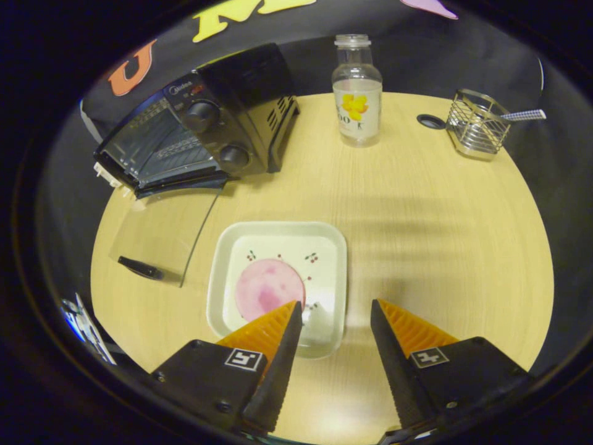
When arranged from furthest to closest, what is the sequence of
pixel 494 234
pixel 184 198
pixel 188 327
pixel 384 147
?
1. pixel 184 198
2. pixel 384 147
3. pixel 188 327
4. pixel 494 234

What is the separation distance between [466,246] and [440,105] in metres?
0.375

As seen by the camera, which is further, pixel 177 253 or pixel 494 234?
pixel 177 253

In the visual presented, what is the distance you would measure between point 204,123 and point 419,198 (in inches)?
10.01

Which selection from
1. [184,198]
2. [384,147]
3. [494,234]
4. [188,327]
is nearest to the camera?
[494,234]

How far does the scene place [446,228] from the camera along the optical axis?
172 mm

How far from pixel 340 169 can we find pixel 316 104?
0.792 feet

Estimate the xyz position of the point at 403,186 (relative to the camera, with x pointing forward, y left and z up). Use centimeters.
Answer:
(21.2, -12.8, 5.0)

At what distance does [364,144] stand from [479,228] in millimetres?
204

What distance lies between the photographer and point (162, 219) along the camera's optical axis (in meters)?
0.316

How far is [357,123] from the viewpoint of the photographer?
0.720ft

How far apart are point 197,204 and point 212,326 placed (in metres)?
0.211

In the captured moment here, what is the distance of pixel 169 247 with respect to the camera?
0.277 meters

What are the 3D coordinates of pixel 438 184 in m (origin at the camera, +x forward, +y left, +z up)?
(0.199, -0.175, 0.057)

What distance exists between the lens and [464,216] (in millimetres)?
171

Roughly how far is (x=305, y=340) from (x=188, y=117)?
272mm

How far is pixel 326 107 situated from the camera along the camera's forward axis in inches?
13.71

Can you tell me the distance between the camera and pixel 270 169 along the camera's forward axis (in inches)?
10.70

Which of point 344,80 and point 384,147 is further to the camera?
point 384,147

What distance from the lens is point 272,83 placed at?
228 millimetres

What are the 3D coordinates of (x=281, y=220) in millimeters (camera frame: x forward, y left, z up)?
(238, 18, 3)

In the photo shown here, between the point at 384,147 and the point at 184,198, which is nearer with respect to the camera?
the point at 384,147

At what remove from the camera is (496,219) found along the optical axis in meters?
0.151
